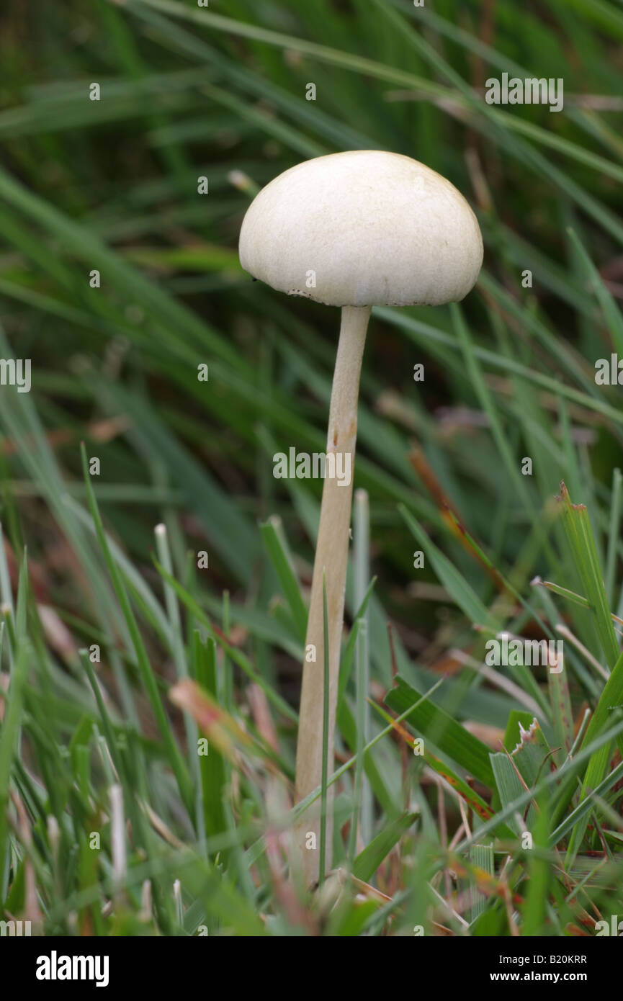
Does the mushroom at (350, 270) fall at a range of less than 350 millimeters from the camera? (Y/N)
Y
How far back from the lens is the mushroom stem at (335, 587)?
175 millimeters
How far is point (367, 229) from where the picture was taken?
154 millimeters
